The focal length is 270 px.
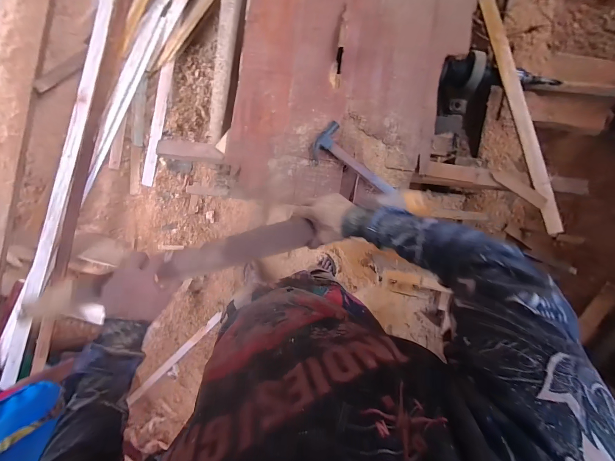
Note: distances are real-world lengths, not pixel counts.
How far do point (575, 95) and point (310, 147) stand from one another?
3.154 feet

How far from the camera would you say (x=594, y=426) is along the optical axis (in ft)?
0.558

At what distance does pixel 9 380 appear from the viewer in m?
1.261

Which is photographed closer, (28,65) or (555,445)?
(555,445)

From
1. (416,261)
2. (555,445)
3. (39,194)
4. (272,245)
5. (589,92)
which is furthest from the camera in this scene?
(39,194)

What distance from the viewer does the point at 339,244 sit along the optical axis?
129.2 cm

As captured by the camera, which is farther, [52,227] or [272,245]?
[52,227]

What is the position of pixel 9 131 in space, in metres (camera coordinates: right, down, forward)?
(-1.283, -0.426, 1.179)

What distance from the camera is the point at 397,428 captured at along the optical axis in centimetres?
19.9

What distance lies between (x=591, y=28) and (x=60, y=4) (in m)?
2.356

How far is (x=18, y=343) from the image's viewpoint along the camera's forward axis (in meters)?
1.266

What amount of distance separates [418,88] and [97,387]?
0.966 meters

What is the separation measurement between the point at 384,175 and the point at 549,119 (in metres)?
0.762

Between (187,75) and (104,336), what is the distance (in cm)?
142.7

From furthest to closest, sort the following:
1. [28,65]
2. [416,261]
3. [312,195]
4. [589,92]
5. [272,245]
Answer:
1. [28,65]
2. [589,92]
3. [312,195]
4. [272,245]
5. [416,261]

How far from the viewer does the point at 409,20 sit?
0.798 m

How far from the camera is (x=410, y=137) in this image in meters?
0.794

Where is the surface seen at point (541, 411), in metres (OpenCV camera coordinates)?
(0.149, 0.115, 0.175)

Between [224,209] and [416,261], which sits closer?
[416,261]

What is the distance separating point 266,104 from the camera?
0.814 metres

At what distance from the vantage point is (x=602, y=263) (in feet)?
3.934

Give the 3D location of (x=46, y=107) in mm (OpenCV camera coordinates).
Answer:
(-1227, -577, 1289)

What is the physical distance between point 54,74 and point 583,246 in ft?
8.406
